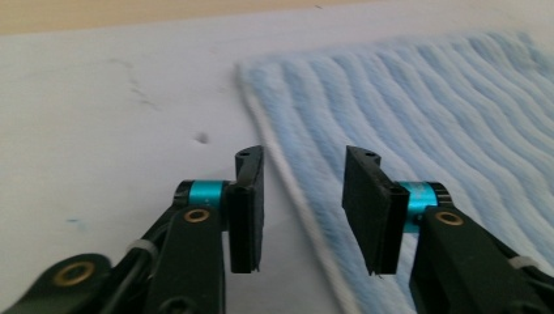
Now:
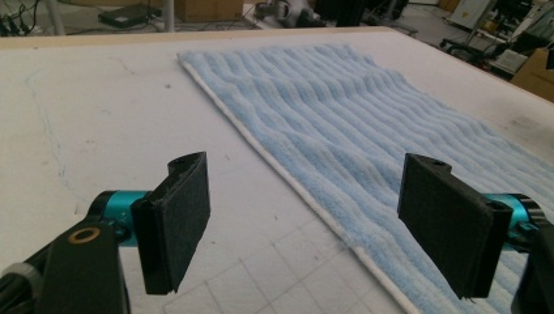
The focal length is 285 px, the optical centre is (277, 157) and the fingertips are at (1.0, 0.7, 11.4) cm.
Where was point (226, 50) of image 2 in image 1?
[320, 52]
